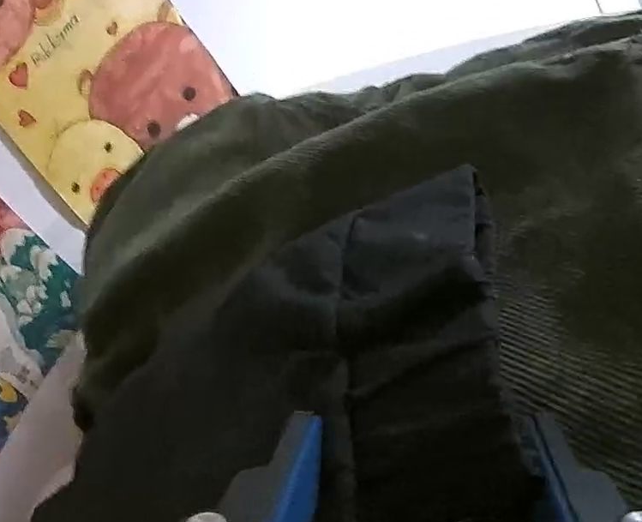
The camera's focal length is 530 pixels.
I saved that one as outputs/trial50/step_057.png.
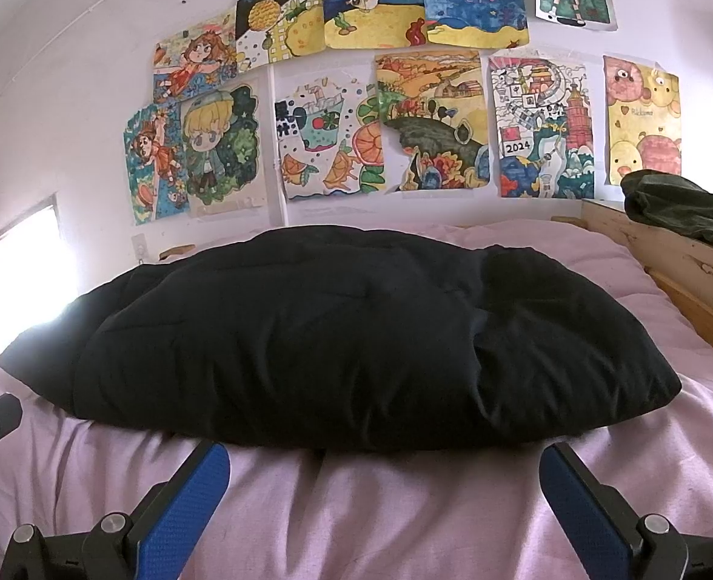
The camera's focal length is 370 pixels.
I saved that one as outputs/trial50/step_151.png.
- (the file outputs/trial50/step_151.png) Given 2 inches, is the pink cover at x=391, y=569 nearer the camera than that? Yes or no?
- No.
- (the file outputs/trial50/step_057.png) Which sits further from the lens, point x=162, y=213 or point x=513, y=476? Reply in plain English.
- Measured from the camera, the farther of point x=513, y=476 and point x=162, y=213 is point x=162, y=213.
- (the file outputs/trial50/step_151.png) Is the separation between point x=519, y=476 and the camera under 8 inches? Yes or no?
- Yes.
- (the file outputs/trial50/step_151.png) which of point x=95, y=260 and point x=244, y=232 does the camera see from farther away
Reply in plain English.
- Of point x=95, y=260 and point x=244, y=232, the one farther from the camera is point x=95, y=260.
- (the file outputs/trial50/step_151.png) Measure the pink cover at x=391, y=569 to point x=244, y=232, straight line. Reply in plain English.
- The segment joining the pink cover at x=391, y=569 and point x=244, y=232 has a length of 38 inches.
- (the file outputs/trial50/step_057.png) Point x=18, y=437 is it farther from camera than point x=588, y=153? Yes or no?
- Yes.
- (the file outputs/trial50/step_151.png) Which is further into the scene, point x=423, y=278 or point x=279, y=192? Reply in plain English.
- Between point x=423, y=278 and point x=279, y=192, the greater distance from the camera belongs to point x=279, y=192.
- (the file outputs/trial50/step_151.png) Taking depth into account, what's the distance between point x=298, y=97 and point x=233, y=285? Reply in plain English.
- The real-world distance between point x=298, y=97 and point x=233, y=285 is approximately 31 inches.
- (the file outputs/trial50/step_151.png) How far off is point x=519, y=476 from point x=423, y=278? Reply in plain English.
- Straight-line distance, point x=423, y=278 to point x=519, y=476: 5 inches.
